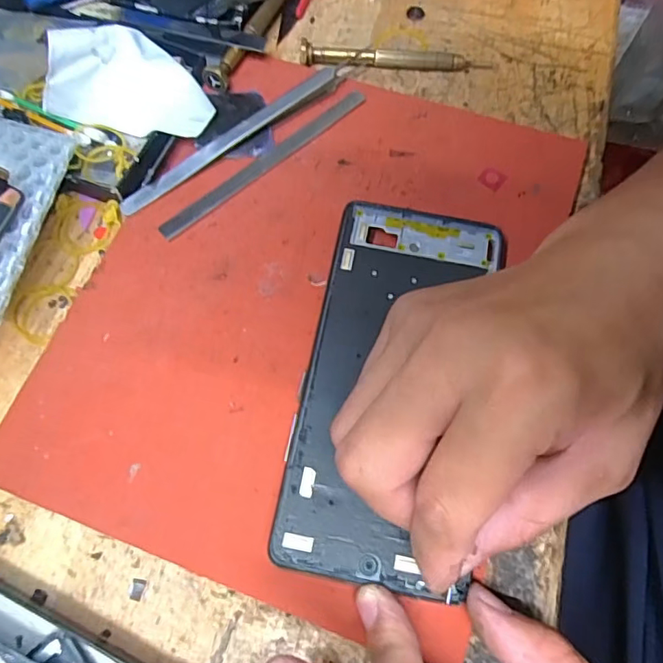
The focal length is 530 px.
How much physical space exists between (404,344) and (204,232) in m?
0.124

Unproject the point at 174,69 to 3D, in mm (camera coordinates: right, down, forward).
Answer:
(-79, -132, 265)

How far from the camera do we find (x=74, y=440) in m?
0.214

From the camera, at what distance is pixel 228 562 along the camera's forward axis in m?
0.198

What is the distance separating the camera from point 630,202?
0.204 metres

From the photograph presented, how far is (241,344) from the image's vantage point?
230 millimetres

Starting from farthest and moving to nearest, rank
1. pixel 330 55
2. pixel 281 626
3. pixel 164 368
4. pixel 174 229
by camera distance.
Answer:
pixel 330 55
pixel 174 229
pixel 164 368
pixel 281 626

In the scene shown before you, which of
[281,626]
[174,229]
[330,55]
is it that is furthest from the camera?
[330,55]

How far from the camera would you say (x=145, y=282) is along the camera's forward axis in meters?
0.241

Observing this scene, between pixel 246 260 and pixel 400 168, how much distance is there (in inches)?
3.56

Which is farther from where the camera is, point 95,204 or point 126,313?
point 95,204

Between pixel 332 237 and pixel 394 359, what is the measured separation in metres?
0.092

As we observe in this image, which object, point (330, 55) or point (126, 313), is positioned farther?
point (330, 55)

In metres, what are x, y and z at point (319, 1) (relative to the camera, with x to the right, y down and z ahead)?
(-0.007, -0.196, 0.312)

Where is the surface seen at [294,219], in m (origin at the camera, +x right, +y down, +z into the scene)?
(-0.018, -0.054, 0.254)

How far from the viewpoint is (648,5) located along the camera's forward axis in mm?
387

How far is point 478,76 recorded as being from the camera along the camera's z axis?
0.954 feet

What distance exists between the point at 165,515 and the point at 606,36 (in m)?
0.340

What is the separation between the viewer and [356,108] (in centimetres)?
27.6

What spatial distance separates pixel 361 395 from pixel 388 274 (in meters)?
0.071

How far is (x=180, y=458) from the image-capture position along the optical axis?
213 mm

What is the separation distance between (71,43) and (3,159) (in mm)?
74

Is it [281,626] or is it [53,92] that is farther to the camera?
[53,92]
